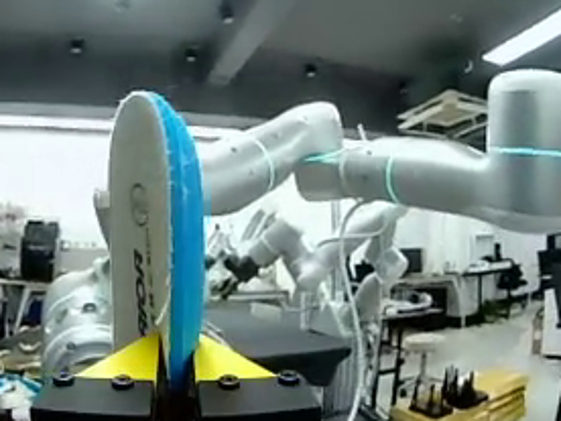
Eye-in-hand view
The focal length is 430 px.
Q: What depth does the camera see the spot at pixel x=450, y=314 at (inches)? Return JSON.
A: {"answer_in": 225.2}
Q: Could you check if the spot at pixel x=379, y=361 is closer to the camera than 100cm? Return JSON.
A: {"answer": false}
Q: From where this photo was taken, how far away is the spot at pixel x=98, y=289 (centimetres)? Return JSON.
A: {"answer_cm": 40.4}
